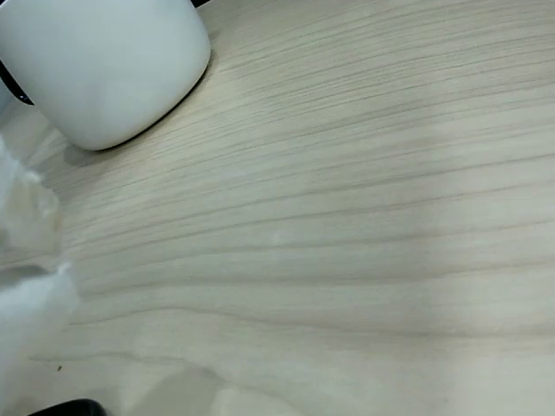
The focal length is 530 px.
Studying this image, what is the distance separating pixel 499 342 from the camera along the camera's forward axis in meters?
0.079

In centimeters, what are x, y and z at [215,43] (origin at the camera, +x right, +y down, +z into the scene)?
(-3.1, -8.1, 24.5)

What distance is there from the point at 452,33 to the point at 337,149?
5.7 cm

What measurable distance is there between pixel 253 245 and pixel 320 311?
0.030 m

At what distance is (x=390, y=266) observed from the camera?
4.02 inches

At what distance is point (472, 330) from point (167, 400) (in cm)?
6.6

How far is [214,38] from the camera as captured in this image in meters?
0.251

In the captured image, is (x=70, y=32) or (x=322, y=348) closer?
(x=322, y=348)

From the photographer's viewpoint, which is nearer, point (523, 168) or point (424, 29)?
point (523, 168)

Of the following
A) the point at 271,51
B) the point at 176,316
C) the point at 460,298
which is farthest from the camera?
the point at 271,51

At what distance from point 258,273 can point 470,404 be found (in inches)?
2.36

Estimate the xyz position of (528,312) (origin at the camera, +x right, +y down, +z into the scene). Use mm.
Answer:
(42, 18, 79)

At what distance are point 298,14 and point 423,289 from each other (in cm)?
16.0

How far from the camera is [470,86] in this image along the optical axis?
127 mm

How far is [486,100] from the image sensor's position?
0.120 m

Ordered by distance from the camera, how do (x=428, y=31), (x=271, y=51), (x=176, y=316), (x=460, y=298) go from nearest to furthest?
(x=460, y=298) < (x=176, y=316) < (x=428, y=31) < (x=271, y=51)

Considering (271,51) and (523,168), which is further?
(271,51)

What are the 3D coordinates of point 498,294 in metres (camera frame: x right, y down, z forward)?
(0.039, 0.015, 0.085)

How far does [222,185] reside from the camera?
0.152 metres

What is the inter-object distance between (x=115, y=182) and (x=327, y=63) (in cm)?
9.1

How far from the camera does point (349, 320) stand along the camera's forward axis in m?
0.098

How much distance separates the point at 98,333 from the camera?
0.136m

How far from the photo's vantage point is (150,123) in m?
0.205
